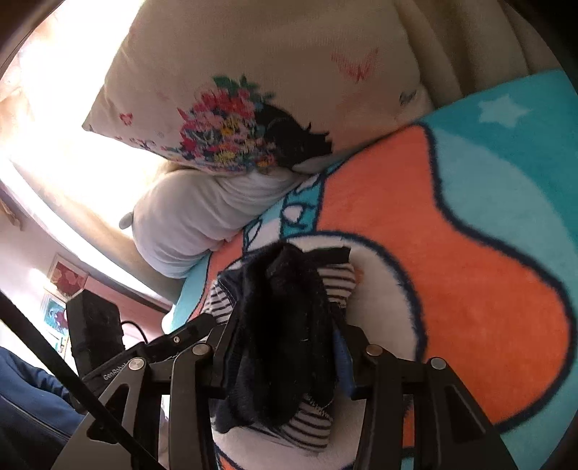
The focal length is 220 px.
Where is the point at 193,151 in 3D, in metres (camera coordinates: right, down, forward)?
(-0.107, -0.112, 0.224)

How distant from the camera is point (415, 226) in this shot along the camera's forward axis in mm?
135

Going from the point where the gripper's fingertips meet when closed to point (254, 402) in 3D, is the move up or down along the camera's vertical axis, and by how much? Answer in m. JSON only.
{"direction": "down", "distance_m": 0.034}

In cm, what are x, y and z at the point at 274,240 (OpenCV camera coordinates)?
(-1.5, -1.0, 27.7)

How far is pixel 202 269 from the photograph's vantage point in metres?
0.456

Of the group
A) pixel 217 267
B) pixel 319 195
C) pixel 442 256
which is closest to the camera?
pixel 442 256

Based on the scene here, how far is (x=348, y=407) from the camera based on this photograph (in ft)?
0.341

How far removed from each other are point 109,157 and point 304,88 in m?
0.560

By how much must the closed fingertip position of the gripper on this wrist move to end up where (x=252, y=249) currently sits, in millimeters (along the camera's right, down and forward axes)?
(-48, -34, 182)

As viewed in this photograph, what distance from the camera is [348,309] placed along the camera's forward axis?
147 mm

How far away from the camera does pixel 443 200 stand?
0.124 m

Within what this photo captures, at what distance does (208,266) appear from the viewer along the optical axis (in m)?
0.431

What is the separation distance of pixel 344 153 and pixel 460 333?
0.683 ft

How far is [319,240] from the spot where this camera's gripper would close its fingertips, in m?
0.095

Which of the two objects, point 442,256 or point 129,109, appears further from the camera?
point 129,109

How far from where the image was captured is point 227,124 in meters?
0.181

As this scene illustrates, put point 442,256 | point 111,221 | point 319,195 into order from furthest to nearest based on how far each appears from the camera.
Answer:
1. point 111,221
2. point 319,195
3. point 442,256

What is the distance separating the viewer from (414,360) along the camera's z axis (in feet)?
0.310

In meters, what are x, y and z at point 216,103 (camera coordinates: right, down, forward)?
(-0.060, -0.126, 0.157)

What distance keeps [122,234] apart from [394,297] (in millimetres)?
757

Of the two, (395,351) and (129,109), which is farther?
(129,109)

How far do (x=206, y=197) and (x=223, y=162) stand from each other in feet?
0.296

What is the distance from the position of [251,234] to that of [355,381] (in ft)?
0.969

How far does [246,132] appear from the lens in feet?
0.629

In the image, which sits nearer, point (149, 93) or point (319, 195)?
point (149, 93)

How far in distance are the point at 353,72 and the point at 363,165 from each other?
0.098 meters

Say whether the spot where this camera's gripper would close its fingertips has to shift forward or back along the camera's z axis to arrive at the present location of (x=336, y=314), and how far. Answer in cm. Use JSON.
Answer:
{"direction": "back", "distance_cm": 2.7}
